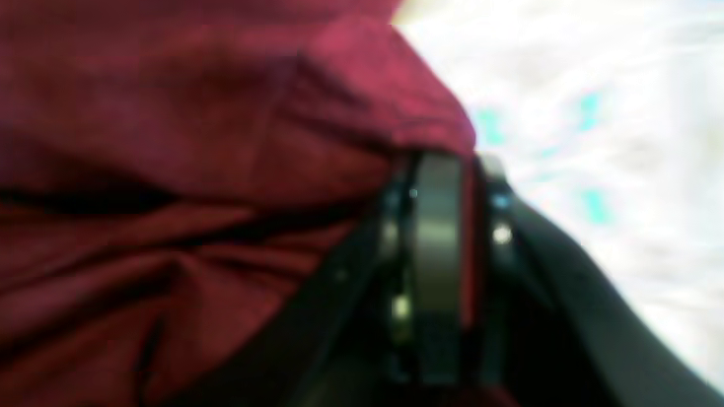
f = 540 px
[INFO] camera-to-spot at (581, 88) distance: 15.3 centimetres.
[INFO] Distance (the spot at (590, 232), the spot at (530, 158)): 2.7 centimetres.
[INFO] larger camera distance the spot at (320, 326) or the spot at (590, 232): The spot at (590, 232).
